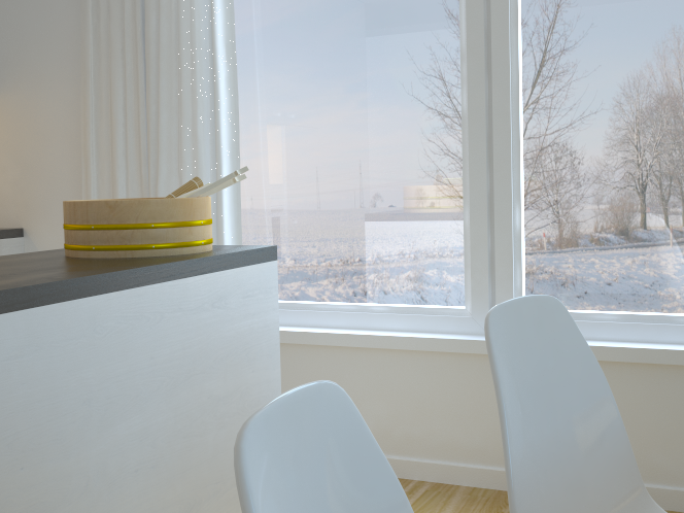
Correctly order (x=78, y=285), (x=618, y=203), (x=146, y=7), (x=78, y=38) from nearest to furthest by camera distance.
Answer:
(x=78, y=285), (x=618, y=203), (x=146, y=7), (x=78, y=38)

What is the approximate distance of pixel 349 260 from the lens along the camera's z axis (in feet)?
11.7

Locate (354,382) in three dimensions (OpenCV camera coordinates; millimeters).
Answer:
(48, 482, 3512)

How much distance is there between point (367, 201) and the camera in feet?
11.6

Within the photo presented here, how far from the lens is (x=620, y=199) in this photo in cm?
318

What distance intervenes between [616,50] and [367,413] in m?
1.58

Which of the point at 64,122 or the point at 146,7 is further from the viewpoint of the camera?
the point at 64,122

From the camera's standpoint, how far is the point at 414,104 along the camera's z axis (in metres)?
3.43

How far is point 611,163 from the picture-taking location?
10.4 ft

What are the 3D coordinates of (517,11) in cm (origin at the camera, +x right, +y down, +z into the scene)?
(62, -86, 324)

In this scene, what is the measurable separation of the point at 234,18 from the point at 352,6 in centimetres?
47

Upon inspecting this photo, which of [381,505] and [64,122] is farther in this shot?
[64,122]

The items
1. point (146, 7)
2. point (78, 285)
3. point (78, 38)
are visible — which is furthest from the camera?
point (78, 38)

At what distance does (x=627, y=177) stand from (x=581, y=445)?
1692mm

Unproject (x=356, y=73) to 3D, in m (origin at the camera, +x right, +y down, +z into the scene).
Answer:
(0.06, -0.70, 3.50)

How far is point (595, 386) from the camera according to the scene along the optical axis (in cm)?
173

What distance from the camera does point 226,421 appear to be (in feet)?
7.20

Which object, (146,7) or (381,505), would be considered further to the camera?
(146,7)

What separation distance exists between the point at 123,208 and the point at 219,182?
26cm

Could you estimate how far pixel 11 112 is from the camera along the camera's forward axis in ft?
13.3

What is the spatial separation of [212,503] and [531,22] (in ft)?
6.66

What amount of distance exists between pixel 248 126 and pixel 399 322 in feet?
3.30

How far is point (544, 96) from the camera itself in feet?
10.7
